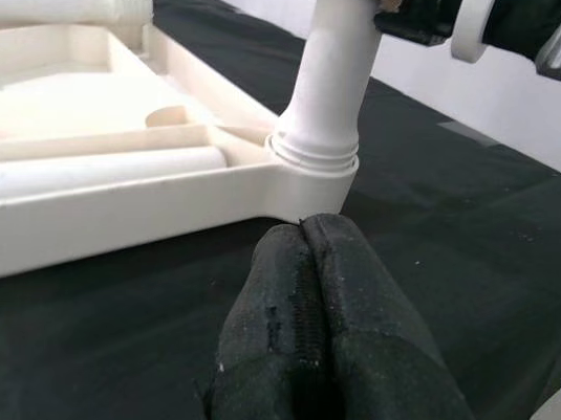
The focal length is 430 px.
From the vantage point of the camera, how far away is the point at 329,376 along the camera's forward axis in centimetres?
6.2

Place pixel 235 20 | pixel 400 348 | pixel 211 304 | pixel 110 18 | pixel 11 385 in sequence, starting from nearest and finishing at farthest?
1. pixel 400 348
2. pixel 11 385
3. pixel 211 304
4. pixel 110 18
5. pixel 235 20

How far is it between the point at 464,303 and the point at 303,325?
0.225 meters

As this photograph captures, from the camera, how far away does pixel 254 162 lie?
27.7 centimetres

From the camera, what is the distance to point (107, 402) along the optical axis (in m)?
0.174

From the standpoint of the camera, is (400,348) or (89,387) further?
(89,387)

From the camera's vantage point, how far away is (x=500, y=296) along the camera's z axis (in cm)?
27.0

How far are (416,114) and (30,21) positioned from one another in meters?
0.429

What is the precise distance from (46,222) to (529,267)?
0.986 ft

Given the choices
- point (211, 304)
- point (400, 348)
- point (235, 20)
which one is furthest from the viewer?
point (235, 20)

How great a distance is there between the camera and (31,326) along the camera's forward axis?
7.66 inches

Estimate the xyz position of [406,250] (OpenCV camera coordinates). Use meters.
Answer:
(0.084, 0.027, 0.292)

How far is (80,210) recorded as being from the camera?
0.204 meters

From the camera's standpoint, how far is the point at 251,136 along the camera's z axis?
0.953 ft

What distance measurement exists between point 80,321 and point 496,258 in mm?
263

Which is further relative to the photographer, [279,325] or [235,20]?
[235,20]

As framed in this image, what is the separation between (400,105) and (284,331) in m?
0.541

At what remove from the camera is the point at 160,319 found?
0.208 m

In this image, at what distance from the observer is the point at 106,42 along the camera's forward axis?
0.395 meters

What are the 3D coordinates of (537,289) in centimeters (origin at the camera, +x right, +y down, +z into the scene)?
(16.8, 5.2, 28.4)

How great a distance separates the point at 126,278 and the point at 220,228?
68 mm

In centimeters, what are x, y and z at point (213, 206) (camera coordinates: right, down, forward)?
(-3.9, -0.2, 25.2)
